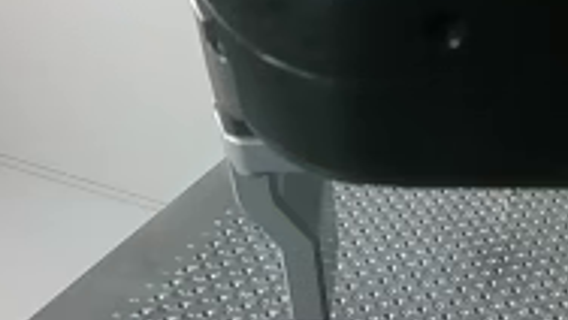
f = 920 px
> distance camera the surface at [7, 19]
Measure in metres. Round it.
2.0m
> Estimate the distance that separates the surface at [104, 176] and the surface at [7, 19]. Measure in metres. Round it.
0.4m
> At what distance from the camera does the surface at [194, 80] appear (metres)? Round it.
1.8m
